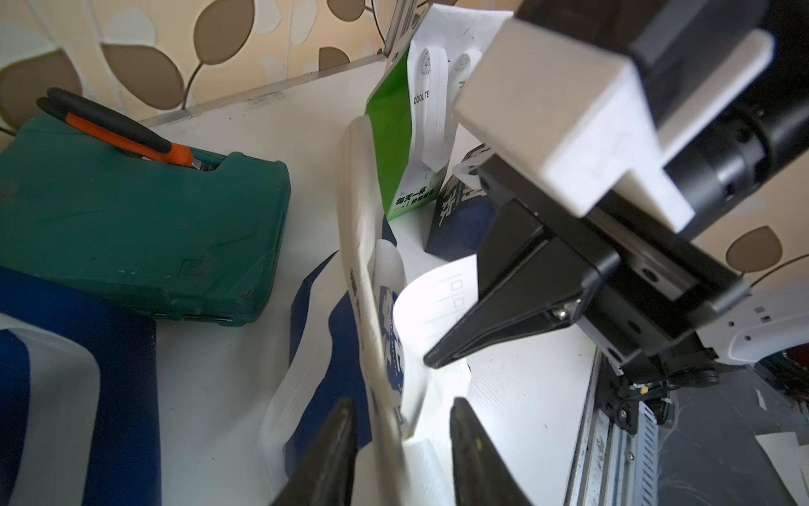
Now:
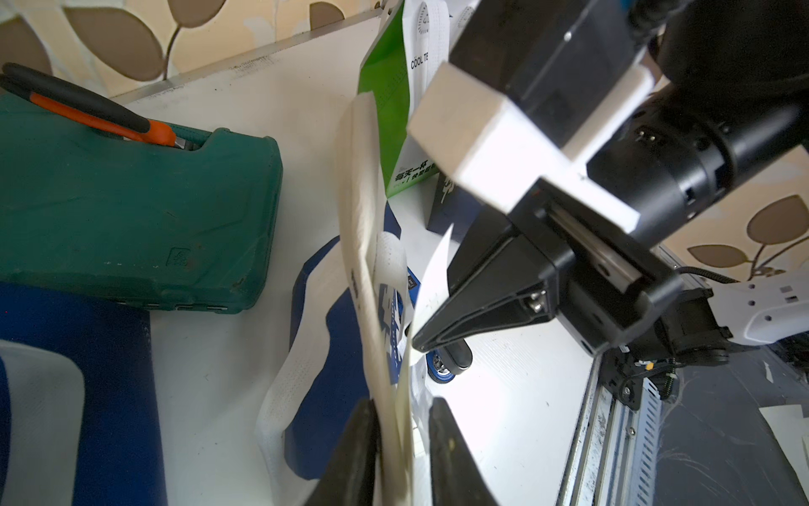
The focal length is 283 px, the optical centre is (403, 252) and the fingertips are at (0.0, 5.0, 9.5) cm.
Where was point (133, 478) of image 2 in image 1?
[135, 482]
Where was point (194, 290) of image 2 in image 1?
[202, 299]
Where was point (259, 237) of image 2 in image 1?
[267, 252]
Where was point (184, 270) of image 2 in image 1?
[194, 281]
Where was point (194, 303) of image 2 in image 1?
[201, 313]
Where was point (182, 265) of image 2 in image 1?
[193, 275]
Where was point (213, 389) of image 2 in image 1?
[213, 403]
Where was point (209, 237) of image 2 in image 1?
[219, 250]
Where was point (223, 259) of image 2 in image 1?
[231, 272]
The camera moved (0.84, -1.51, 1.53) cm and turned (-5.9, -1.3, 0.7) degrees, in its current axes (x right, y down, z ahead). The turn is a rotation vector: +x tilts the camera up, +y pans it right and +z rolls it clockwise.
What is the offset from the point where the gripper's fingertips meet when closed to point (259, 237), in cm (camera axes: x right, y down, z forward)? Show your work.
Match in image 1: (267, 252)
Lens distortion: small
With the camera's turn undone = (267, 252) rotated by (5.9, 1.3, -0.7) degrees = (274, 225)
Parallax in x = 274 - 259 = 15 px
Pixels from centre = 274 - 403 = -129 px
Depth = (focal length * move right - pixels from centre * move ahead) / parallax = (283 * 0.84 - (-129) * 1.53) / 15 = (237.72 - (-197.37)) / 15 = 435.09 / 15 = 29.0 cm
Right of the camera = (x - centre x) * depth / focal length = (259 - 403) * 29.0 / 283 = -14.8 cm
Down from the camera = (y - centre y) * depth / focal length = (237 - 252) * 29.0 / 283 = -1.5 cm
From the fingertips = (right, down, depth) - fingertips = (-14.8, -1.5, 29.0) - (0.0, 5.0, 9.5) = (-14.8, -6.5, 19.5) cm
Between the fingers? no
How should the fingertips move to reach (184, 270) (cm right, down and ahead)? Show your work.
Match in image 1: (194, 281)
Lens distortion: small
With the camera's turn undone = (194, 281) rotated by (5.9, 1.3, -0.7) degrees = (205, 254)
Parallax in x = 205 - 184 = 21 px
Pixels from centre = 205 - 403 = -198 px
Depth = (focal length * move right - pixels from centre * move ahead) / parallax = (283 * 0.84 - (-198) * 1.53) / 21 = (237.72 - (-302.94)) / 21 = 540.66 / 21 = 25.7 cm
Right of the camera = (x - centre x) * depth / focal length = (184 - 403) * 25.7 / 283 = -19.9 cm
Down from the camera = (y - centre y) * depth / focal length = (270 - 252) * 25.7 / 283 = 1.6 cm
From the fingertips = (right, down, depth) - fingertips = (-19.9, 1.6, 25.7) - (0.0, 5.0, 9.5) = (-19.9, -3.4, 16.2) cm
Between the fingers? no
